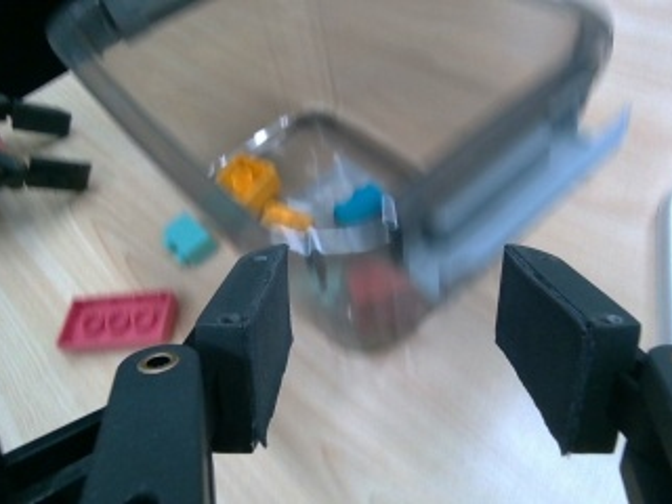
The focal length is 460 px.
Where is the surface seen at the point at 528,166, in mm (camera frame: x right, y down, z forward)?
(66, -29, 153)

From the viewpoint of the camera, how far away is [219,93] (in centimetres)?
32.0

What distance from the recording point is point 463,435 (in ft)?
0.69

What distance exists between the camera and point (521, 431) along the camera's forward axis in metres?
0.20

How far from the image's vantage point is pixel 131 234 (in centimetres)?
32.1

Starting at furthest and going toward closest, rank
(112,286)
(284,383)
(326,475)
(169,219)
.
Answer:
(169,219), (112,286), (284,383), (326,475)

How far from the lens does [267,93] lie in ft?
1.13

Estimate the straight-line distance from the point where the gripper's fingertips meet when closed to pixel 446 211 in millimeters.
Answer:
39

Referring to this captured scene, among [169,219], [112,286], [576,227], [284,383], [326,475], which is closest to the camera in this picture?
[326,475]

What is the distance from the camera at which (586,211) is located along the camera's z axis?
0.872ft

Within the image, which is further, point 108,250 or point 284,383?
point 108,250

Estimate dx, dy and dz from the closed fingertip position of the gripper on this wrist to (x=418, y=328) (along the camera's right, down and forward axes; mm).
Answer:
(30, 35, 131)

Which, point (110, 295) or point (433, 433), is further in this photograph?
point (110, 295)

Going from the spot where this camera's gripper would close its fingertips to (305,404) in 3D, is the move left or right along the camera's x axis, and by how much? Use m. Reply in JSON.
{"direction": "left", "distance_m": 0.029}

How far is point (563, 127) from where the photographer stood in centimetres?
15.6

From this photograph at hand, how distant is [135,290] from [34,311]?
0.07 metres

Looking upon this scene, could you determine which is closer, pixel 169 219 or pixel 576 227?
pixel 576 227

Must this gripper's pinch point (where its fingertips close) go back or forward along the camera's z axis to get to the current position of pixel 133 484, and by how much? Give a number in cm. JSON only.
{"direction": "back", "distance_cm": 6.4}

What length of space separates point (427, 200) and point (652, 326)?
0.17 meters

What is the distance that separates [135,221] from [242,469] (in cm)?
19.1

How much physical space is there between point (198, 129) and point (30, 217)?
0.15 metres

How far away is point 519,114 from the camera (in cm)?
14.2

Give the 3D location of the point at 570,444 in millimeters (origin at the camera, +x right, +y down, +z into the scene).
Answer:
(37, 31, 71)

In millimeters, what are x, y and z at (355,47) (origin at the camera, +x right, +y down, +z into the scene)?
(13, -134, 298)

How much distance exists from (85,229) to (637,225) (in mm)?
360

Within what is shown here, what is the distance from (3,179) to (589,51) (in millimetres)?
341

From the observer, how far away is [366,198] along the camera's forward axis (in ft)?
0.90
